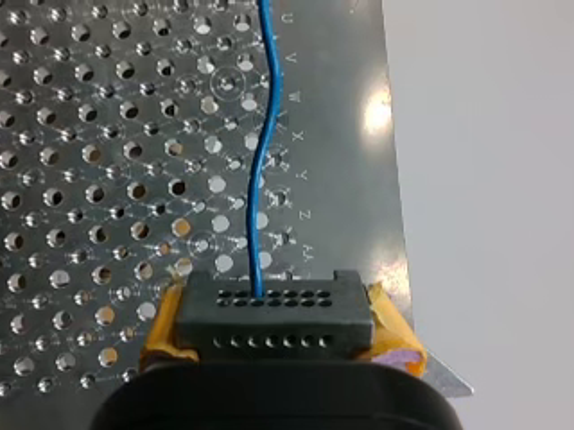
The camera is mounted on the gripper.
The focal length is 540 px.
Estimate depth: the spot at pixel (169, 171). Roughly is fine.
About 27 cm from the camera.
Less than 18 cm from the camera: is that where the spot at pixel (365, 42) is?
no
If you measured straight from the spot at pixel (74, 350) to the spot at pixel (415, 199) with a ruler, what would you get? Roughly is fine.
It comes to 19 cm.
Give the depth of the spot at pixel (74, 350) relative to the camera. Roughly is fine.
I'd say 26 cm.
